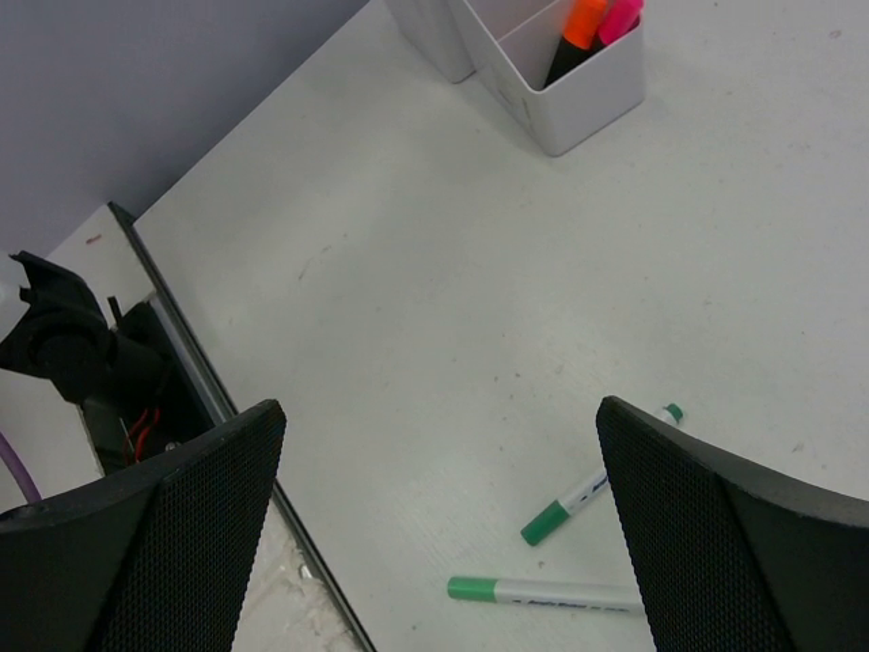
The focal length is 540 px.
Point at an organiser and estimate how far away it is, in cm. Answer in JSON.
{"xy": [511, 37], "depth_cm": 38.9}
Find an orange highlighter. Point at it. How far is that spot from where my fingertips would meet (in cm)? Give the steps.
Where the fingertips would meet: pixel (440, 398), depth ≈ 14.9 cm
Orange highlighter: pixel (577, 37), depth ≈ 39.0 cm
Ahead = object depth − fingertip depth = 39.0 − 14.9 = 24.1 cm
Right of the fingertips ≈ 9.9 cm
Down from the fingertips ≈ -23.7 cm
Straight-line distance = √(ahead² + right² + down²) = √(24.1² + 9.9² + (-23.7)²) = 35.2 cm
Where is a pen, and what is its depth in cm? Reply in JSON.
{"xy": [577, 496], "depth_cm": 32.1}
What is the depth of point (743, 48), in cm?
41.9
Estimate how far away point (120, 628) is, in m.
0.074
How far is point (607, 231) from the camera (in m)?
0.396
